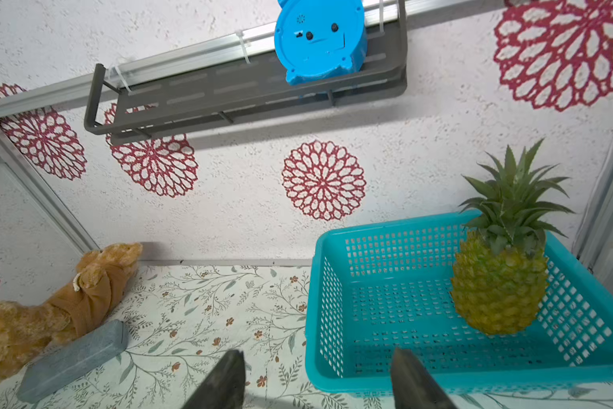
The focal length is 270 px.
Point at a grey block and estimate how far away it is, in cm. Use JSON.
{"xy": [82, 355], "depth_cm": 50.1}
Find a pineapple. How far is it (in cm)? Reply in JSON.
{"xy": [500, 266], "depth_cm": 33.2}
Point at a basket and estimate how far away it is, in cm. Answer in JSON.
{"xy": [381, 304], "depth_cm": 48.5}
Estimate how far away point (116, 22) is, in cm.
43.9
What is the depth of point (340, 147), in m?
0.489
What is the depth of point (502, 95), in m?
0.388
